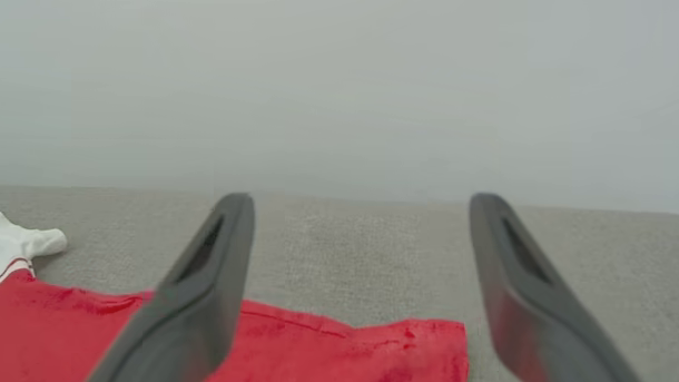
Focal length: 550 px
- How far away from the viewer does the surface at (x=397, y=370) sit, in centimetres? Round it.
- 29cm
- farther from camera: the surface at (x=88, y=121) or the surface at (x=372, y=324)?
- the surface at (x=88, y=121)
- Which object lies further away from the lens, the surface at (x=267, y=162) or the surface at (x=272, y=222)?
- the surface at (x=267, y=162)
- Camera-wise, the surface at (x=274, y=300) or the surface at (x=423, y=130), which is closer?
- the surface at (x=274, y=300)
